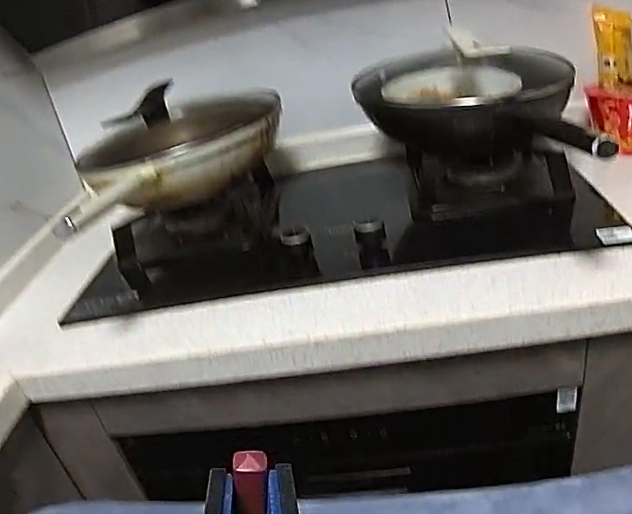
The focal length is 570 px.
(1) Which lies at a shorter distance from the camera: the surface at (x=374, y=36) or the surface at (x=151, y=154)?
A) the surface at (x=374, y=36)
B) the surface at (x=151, y=154)
Solution: B
(2) Which sits closer to the camera, the surface at (x=422, y=241) or the surface at (x=531, y=16), in this frame?
A) the surface at (x=422, y=241)
B) the surface at (x=531, y=16)
Solution: A
(3) Between the surface at (x=394, y=317) and the surface at (x=487, y=476), which is at greater depth?
A) the surface at (x=487, y=476)
B) the surface at (x=394, y=317)
Solution: A
